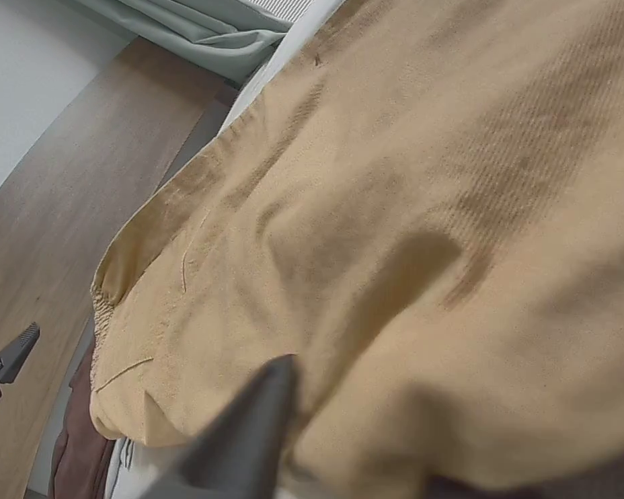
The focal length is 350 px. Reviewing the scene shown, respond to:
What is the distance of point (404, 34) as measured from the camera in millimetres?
133

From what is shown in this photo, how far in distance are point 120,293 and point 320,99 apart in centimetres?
28.5

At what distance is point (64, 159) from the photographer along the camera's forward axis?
86.8cm

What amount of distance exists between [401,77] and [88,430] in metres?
0.456

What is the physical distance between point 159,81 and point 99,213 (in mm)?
540

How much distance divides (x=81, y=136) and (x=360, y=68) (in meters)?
1.071

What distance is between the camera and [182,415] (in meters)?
0.131

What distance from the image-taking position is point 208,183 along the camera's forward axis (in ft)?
0.902

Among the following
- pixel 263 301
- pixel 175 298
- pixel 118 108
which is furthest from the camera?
pixel 118 108

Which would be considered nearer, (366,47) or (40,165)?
(366,47)

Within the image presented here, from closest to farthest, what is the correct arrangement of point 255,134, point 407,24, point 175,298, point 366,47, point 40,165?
point 407,24 → point 366,47 → point 175,298 → point 255,134 → point 40,165

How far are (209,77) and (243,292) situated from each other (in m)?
1.325

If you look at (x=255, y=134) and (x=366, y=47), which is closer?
(x=366, y=47)

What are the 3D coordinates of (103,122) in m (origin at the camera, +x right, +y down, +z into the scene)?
(-0.662, -0.371, 0.956)

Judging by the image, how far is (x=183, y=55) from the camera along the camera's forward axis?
1033 mm

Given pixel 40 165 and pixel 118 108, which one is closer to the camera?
pixel 40 165

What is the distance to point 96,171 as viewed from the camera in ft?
2.984

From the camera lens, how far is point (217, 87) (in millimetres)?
1203

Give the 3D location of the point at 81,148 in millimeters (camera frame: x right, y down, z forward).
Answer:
(-691, -272, 902)

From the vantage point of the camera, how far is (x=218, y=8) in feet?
3.133

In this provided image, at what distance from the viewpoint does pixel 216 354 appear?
12.2 cm

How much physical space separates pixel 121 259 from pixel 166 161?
0.803 metres

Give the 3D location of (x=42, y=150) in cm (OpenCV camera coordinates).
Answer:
(-78.8, -25.1, 84.1)
